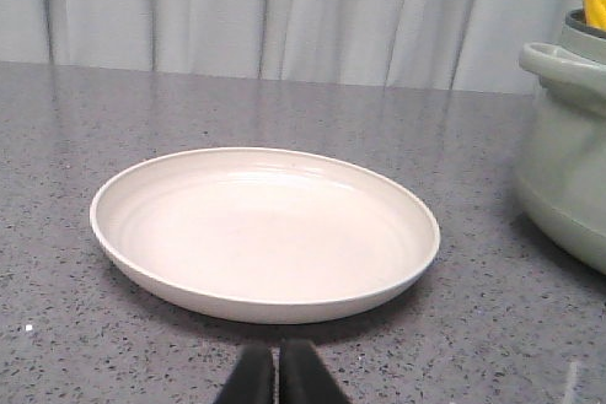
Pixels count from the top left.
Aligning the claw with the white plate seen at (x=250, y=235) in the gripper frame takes 0.9 cm to the left and 6.5 cm down.
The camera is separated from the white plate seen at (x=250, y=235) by 36.5 cm.
